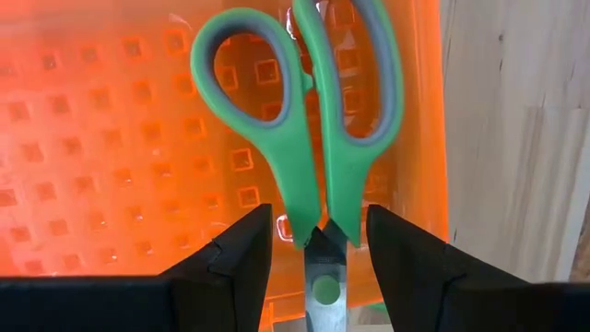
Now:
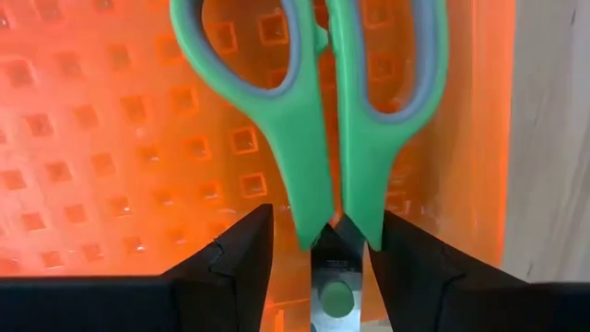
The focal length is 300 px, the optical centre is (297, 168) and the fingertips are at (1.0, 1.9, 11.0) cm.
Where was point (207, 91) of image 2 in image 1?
[214, 120]
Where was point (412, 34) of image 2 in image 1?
[377, 76]
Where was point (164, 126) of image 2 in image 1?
[175, 148]
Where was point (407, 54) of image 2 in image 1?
[372, 92]
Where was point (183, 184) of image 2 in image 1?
[190, 196]
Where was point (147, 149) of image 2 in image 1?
[160, 167]
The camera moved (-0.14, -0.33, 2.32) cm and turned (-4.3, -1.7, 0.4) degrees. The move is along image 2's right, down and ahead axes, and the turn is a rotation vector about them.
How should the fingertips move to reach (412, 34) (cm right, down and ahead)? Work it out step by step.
Same point in image 1: (377, 76)
Lens distortion: small
Without the rotation = (377, 76) rotated by (4.3, 1.7, -0.4) degrees = (388, 49)
Shift in x = 388 - 412 = -24 px
Pixels from centre = 388 - 297 = 91 px
Depth = (focal length * move right - pixels from centre * move ahead) / shift = (300 * (-0.14) - 91 * 2.32) / (-24) = (-42 - 211.12) / (-24) = -253.12 / (-24) = 10.5 cm
Right of the camera = (x - centre x) * depth / focal length = (412 - 297) * 10.5 / 300 = 4.0 cm
Down from the camera = (y - centre y) * depth / focal length = (34 - 168) * 10.5 / 300 = -4.7 cm
Offset = (right, down, depth) - fingertips = (4.0, -4.7, 10.5) - (1.0, 1.9, 11.0) = (3.0, -6.6, -0.5) cm
Would closing now pinch that exact spot? no
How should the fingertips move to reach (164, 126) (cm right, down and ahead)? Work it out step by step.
Same point in image 1: (175, 148)
Lens distortion: small
Without the rotation = (175, 148) rotated by (4.3, 1.7, -0.4) degrees = (184, 126)
Shift in x = 184 - 164 = 20 px
Pixels from centre = 184 - 297 = -113 px
Depth = (focal length * move right - pixels from centre * move ahead) / shift = (300 * (-0.14) - (-113) * 2.32) / 20 = (-42 - (-262.16)) / 20 = 220.16 / 20 = 11.0 cm
Right of the camera = (x - centre x) * depth / focal length = (164 - 297) * 11.0 / 300 = -4.9 cm
Down from the camera = (y - centre y) * depth / focal length = (126 - 168) * 11.0 / 300 = -1.5 cm
Offset = (right, down, depth) - fingertips = (-4.9, -1.5, 11.0) - (1.0, 1.9, 11.0) = (-5.9, -3.4, 0.0) cm
Would closing now pinch that exact spot? no
